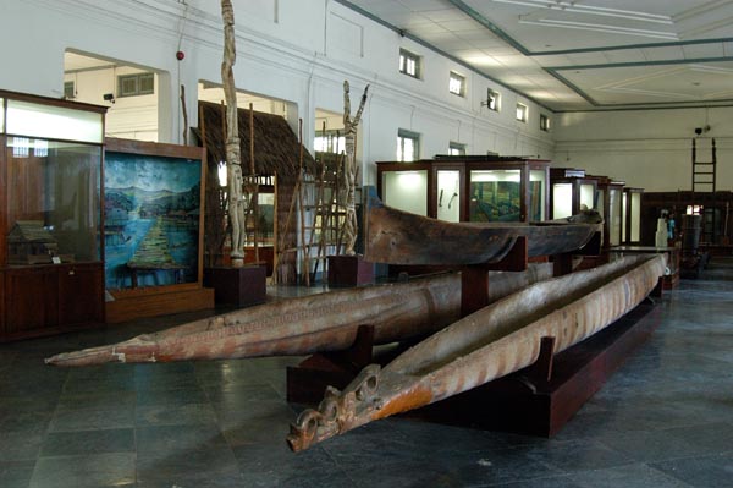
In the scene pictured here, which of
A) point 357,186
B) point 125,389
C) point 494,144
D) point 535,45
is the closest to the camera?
point 125,389

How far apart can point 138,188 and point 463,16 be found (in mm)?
8845

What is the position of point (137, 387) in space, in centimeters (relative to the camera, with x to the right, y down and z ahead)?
(-170, 106, 541)

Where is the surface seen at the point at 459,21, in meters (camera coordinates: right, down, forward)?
(2.01, -4.77, 15.61)

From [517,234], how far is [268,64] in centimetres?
835

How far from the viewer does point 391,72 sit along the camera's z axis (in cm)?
1611

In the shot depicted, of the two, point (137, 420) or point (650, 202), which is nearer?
point (137, 420)

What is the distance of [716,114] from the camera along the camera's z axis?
26156 mm

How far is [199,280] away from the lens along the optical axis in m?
9.81

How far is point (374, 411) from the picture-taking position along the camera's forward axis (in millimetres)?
2984

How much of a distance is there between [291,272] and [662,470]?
967cm

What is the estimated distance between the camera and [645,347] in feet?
23.8

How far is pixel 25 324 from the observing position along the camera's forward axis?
723 cm

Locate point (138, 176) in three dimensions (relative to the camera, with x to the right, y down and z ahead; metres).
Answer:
(-2.86, -0.84, 9.12)

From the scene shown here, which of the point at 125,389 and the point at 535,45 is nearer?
the point at 125,389

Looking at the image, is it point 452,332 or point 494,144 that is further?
point 494,144

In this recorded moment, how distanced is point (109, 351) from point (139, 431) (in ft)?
3.90

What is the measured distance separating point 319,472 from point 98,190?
5.54 m

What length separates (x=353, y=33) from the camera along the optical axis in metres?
14.6

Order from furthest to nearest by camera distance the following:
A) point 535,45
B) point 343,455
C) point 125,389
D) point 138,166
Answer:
1. point 535,45
2. point 138,166
3. point 125,389
4. point 343,455

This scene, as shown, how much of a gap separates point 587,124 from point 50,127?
24190mm

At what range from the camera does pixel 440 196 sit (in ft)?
52.9

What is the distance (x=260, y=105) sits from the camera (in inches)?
619
